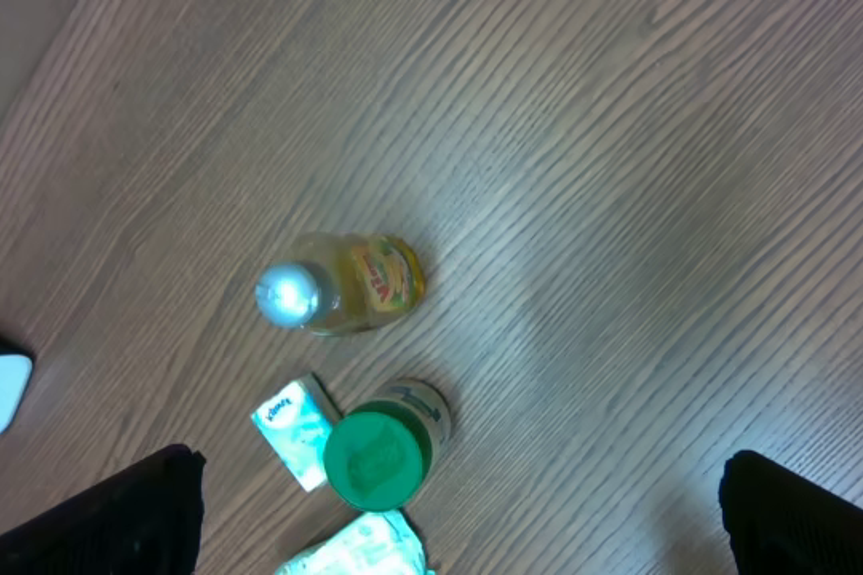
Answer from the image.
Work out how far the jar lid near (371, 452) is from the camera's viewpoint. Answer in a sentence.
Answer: The estimated depth of the jar lid near (371, 452) from the camera is 32.4 centimetres.
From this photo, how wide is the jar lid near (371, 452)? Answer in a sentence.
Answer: The true width of the jar lid near (371, 452) is 6.5 centimetres.
